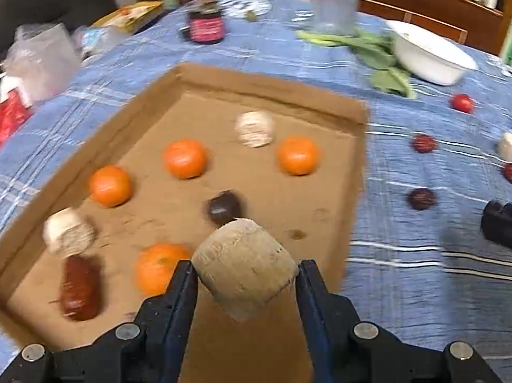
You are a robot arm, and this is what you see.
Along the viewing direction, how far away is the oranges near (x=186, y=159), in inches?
9.6 inches

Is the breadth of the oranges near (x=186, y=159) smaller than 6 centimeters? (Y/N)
Y

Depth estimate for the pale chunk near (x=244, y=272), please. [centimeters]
10.3 centimeters

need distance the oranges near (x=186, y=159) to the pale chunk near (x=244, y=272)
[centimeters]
15.5 centimeters

